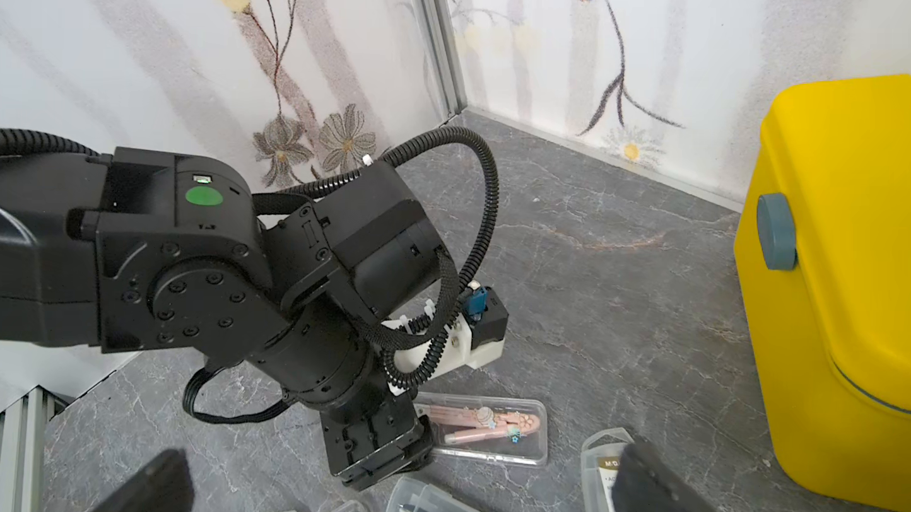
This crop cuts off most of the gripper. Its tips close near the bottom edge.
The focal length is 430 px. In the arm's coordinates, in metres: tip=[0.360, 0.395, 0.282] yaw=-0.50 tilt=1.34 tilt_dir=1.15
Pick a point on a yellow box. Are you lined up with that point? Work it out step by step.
Yellow box: pixel (871, 322)
Where the gripper would land, going straight down: below the picture
Error right in the picture ≈ 0.188 m
Error up in the picture ≈ 0.085 m
Picture right, in the arm's axes = (cos(yaw), sin(yaw)) = (cos(-0.50), sin(-0.50)) = (0.878, -0.479)
Picture up, in the arm's axes = (-sin(yaw), cos(yaw)) = (0.479, 0.878)
Move = error right * picture right + error up * picture up = 0.188 * (0.878, -0.479) + 0.085 * (0.479, 0.878) = (0.206, -0.015) m
Target = tip + move = (0.360, 0.395) + (0.206, -0.015) = (0.566, 0.380) m
Distance to move = sqrt(0.206^2 + (-0.015)^2) = 0.207 m
Lined up (within 0.02 m)? 0.207 >= 0.02, so no
